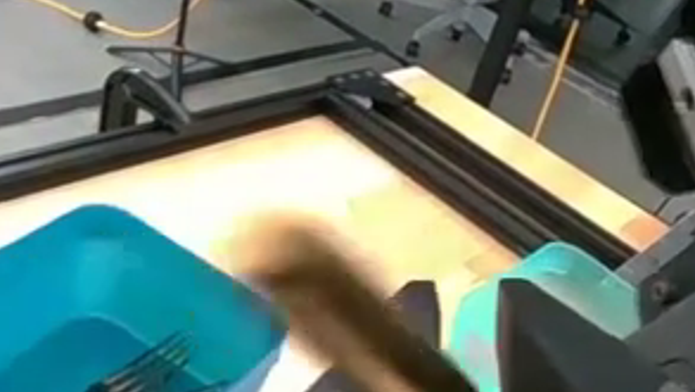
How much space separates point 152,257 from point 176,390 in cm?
6.6

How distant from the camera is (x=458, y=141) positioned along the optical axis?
660mm

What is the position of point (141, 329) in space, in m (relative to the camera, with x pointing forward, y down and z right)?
(0.411, 0.069, -0.108)

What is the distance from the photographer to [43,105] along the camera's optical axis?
6.916ft

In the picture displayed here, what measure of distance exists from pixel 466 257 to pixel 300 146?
0.540 feet

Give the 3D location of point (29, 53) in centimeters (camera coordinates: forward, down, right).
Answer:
(234.4, -42.8, -95.0)

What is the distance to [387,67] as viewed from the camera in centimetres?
296.4

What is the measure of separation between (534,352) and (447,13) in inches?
127.82

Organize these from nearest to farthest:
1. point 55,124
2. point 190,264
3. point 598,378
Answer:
1. point 598,378
2. point 190,264
3. point 55,124

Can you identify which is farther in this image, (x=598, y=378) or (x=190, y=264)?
(x=190, y=264)

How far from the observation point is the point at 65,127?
2078 millimetres

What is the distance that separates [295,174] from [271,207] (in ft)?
0.164

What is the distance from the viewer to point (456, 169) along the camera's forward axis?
628mm

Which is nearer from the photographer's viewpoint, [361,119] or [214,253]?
[214,253]

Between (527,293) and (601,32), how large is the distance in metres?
3.895

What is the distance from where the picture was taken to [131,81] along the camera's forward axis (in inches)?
22.38

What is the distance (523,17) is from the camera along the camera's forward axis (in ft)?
7.113

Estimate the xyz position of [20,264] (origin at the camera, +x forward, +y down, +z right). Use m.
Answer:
(0.362, 0.031, -0.150)

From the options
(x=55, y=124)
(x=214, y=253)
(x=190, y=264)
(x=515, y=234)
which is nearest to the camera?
(x=190, y=264)

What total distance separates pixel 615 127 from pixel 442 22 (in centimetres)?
83.4

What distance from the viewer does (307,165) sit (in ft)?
1.975

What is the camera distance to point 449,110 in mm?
741

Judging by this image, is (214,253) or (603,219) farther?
(603,219)
